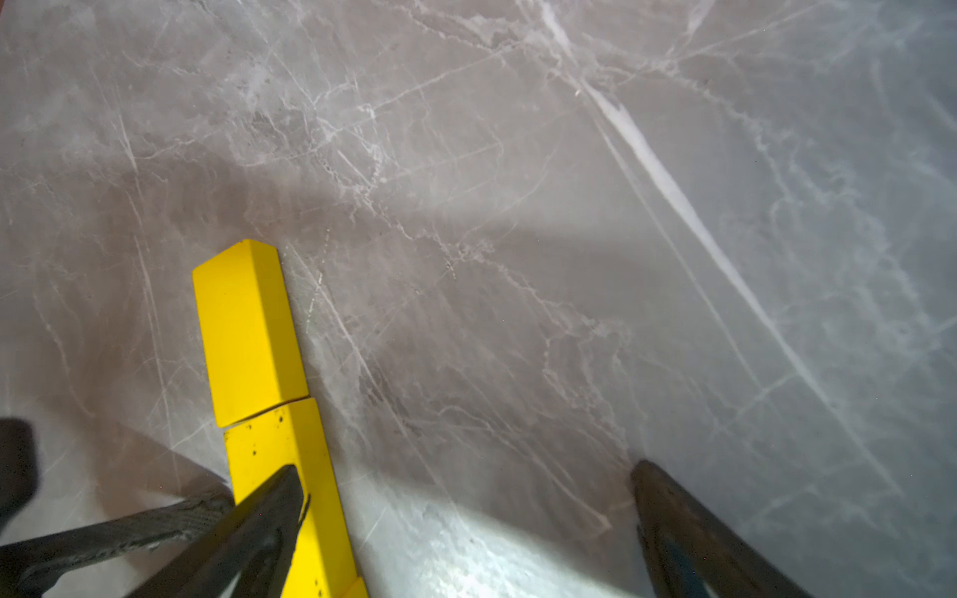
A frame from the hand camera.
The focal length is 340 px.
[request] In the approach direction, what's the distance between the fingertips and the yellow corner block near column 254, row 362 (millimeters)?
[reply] 36 mm
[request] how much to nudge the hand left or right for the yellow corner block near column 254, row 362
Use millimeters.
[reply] Left 80 mm
